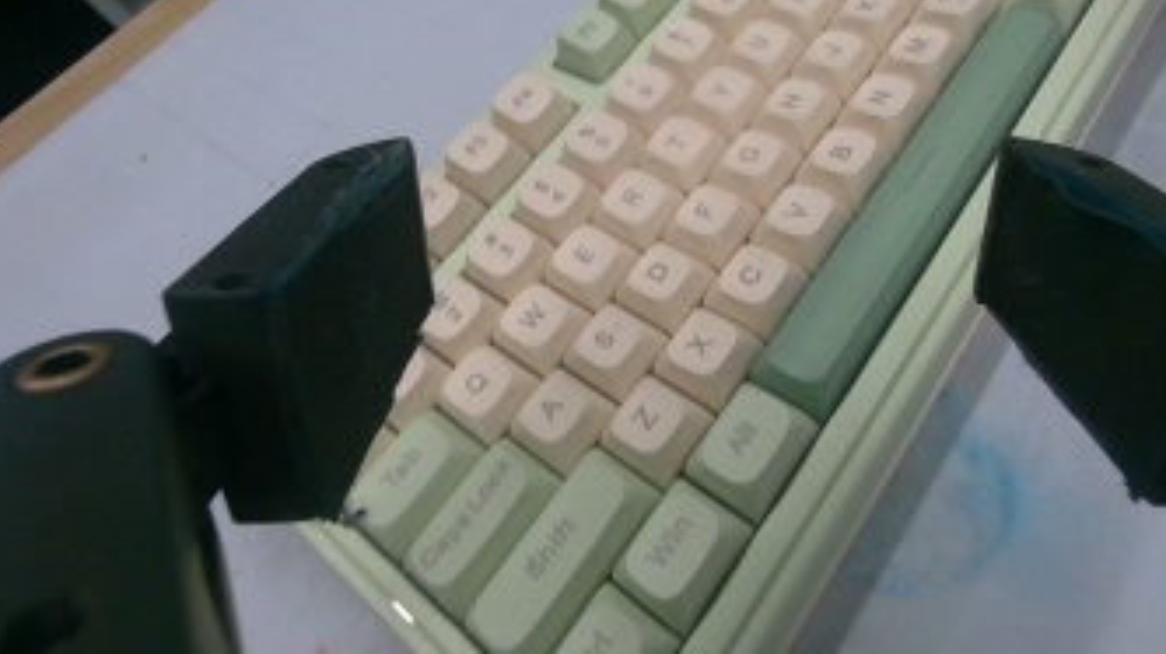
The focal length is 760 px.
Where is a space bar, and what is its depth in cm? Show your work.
Position in the image: (807, 365)
Opposite edges: (879, 184), (946, 229)
Apparent size = sqrt((946 - 879)**2 + (229 - 184)**2) = 81 px
Real size ~ 1.7 cm
Distance = focal length * real size / apparent size = 760 * 1.7 / 81 = 16.0 cm
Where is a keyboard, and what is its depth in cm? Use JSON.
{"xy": [709, 190], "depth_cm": 18.0}
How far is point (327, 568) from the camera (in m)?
0.186
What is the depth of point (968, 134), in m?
0.172
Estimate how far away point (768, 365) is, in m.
0.153
